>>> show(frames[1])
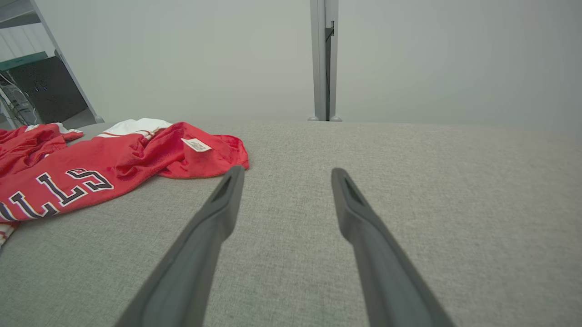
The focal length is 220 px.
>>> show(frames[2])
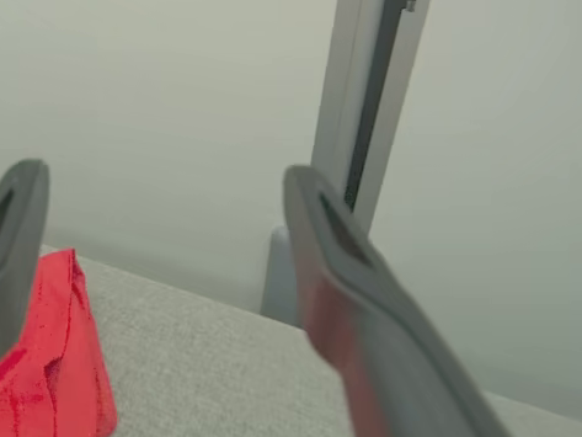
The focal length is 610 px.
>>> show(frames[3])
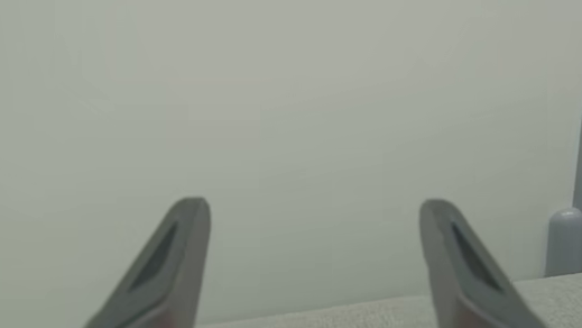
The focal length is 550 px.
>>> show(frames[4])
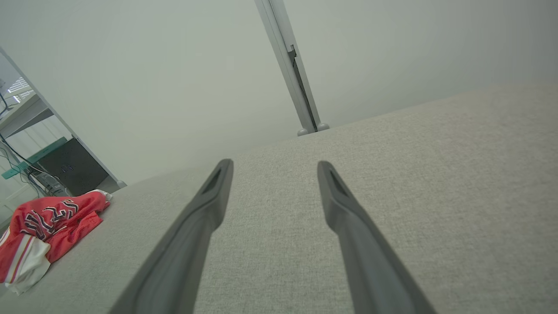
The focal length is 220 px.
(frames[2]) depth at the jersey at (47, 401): 9.9 in.
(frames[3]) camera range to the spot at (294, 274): 25.5 in.
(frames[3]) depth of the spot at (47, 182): 23.7 in.
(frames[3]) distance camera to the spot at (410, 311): 13.7 in.
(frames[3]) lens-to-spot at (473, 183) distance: 23.2 in.
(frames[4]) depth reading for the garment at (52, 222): 15.7 in.
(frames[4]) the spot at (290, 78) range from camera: 25.1 in.
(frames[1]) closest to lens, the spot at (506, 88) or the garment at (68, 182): The garment at (68, 182).
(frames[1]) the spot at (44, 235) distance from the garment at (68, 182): 2.5 in.
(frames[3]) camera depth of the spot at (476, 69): 21.0 in.
